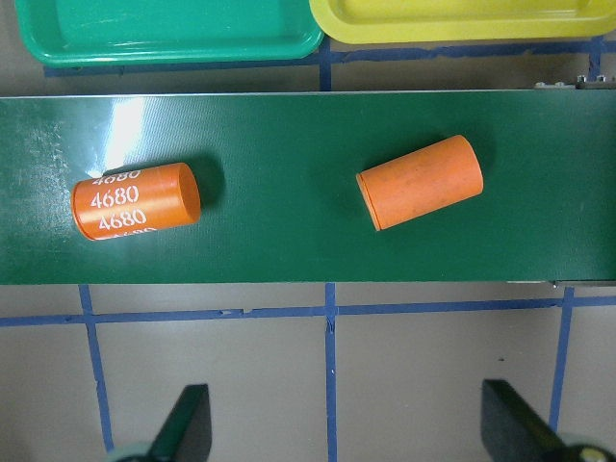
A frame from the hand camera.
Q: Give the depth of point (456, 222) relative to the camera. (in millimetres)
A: 354 mm
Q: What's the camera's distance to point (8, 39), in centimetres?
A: 38.8 cm
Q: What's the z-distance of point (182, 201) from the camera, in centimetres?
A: 32.1 cm
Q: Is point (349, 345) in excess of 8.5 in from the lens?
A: Yes
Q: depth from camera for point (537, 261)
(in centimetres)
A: 35.8 cm
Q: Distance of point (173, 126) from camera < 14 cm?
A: No
